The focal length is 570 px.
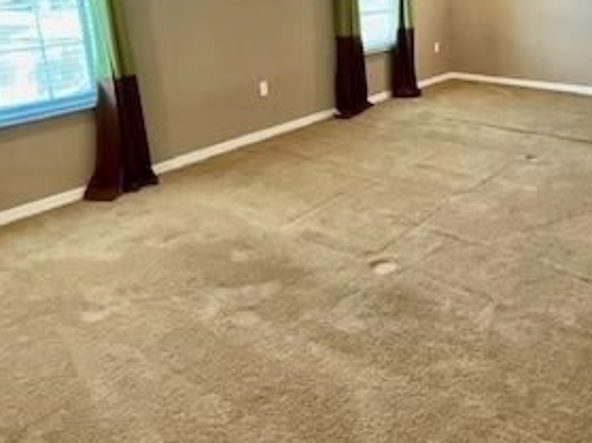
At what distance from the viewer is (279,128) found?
16.7 ft

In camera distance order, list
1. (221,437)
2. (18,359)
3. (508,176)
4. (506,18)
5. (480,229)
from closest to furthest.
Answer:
(221,437)
(18,359)
(480,229)
(508,176)
(506,18)

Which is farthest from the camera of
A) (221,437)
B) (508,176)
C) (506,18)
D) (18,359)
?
(506,18)

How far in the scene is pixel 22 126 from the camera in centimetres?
373

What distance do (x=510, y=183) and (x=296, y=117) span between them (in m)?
2.24

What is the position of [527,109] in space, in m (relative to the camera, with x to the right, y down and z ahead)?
(2.29, -1.10, 5.19)

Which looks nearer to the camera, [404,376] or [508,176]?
[404,376]

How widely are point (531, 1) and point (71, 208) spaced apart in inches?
192

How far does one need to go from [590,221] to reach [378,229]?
3.98 ft

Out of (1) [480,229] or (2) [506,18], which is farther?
(2) [506,18]

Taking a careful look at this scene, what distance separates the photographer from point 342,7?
4998mm

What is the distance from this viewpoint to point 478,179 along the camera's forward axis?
3741 millimetres

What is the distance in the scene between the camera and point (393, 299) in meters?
2.63

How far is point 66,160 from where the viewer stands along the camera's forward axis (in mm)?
3981

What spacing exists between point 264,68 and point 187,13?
84 cm

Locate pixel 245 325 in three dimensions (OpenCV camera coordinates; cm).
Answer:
(-18, 41, 262)

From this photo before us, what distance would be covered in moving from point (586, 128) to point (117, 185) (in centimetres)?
373

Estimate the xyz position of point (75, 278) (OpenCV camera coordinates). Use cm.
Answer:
(-104, 23, 315)

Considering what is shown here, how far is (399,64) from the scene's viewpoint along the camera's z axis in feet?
19.0

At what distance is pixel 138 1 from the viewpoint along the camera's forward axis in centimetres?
393

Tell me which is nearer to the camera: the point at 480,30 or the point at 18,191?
the point at 18,191

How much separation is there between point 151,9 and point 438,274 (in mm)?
2742

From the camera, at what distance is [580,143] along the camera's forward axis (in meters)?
4.19
